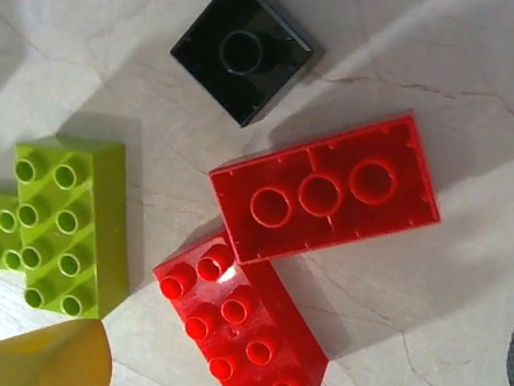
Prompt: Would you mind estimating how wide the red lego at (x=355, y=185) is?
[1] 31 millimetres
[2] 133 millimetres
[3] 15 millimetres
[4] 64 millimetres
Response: 1

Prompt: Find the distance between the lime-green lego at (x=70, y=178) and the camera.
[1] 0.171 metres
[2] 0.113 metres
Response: 1

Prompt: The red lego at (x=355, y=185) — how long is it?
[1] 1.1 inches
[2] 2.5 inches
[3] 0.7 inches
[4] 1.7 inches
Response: 2

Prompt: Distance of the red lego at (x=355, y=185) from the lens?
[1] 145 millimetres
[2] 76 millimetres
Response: 1

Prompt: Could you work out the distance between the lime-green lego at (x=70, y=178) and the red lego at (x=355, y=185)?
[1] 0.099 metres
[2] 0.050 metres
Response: 1

